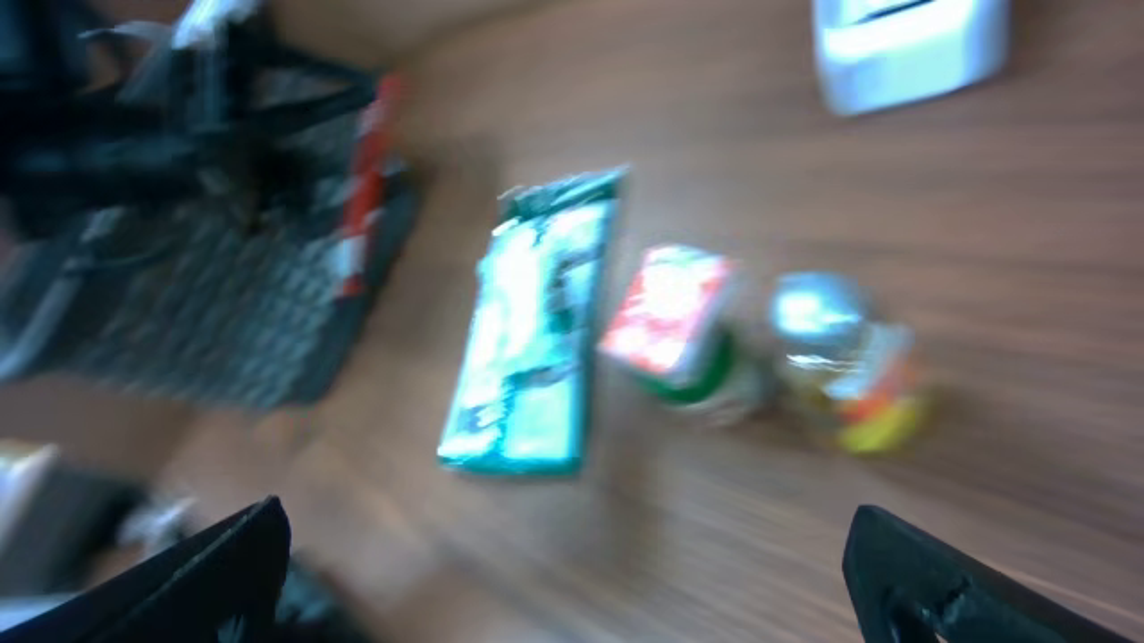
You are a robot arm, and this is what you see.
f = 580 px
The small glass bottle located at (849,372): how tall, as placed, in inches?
6.5

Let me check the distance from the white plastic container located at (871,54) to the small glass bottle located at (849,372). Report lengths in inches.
10.6

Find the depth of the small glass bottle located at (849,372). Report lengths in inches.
9.5

